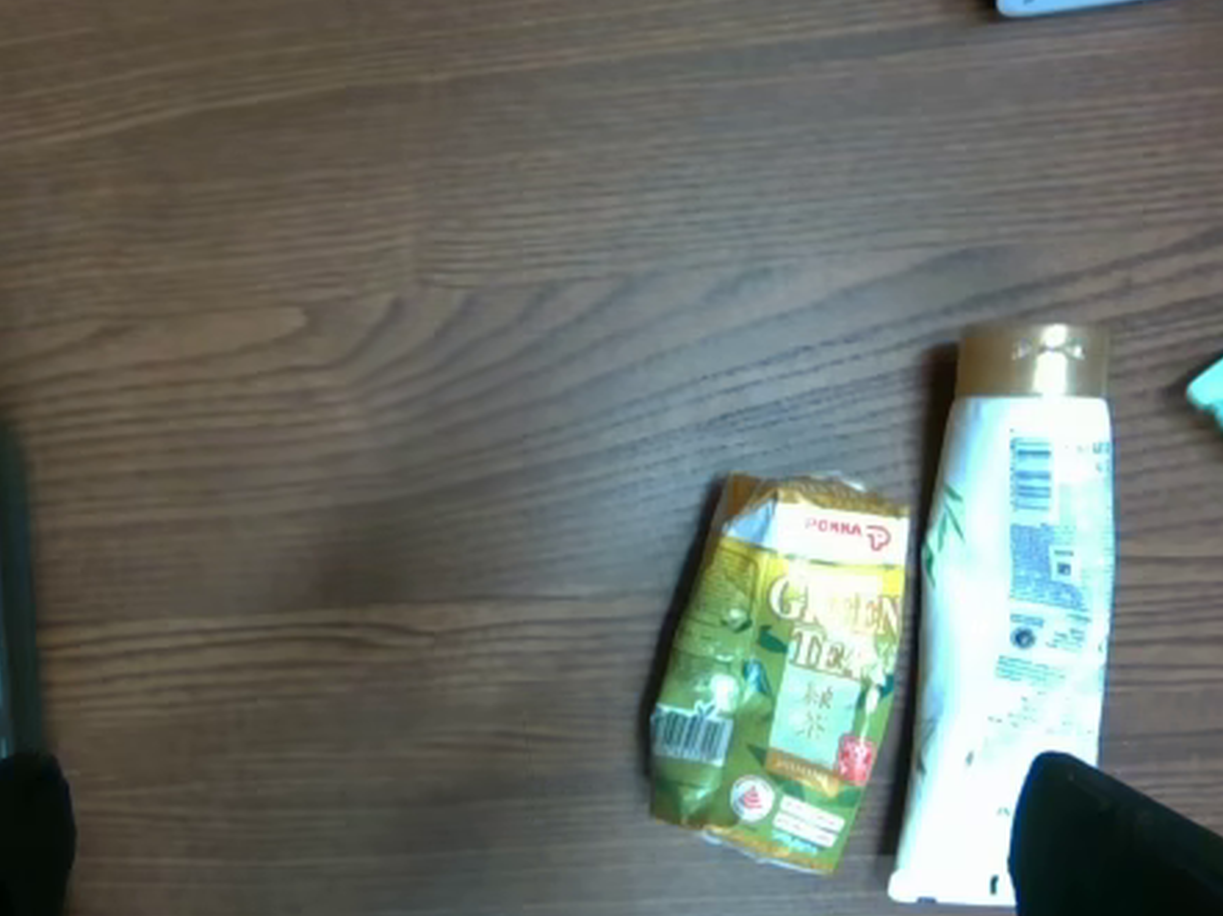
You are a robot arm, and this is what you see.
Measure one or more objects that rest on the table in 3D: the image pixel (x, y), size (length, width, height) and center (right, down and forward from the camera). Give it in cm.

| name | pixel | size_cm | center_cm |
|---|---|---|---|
| green tea carton | [770, 718] | [12.7, 7.4, 5.3] | [5.9, 7.3, 32.7] |

